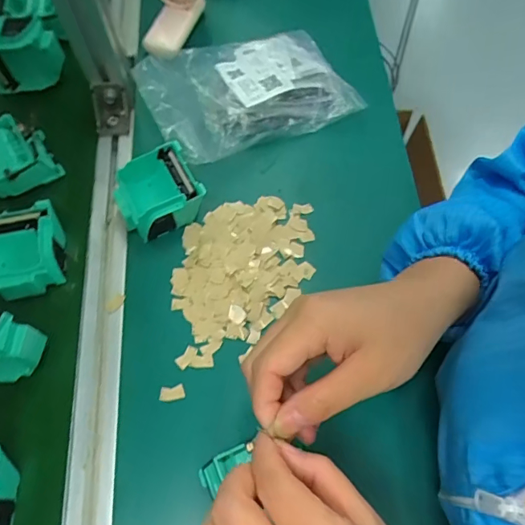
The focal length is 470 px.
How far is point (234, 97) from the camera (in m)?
0.49
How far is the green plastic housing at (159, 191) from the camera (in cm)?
46.1
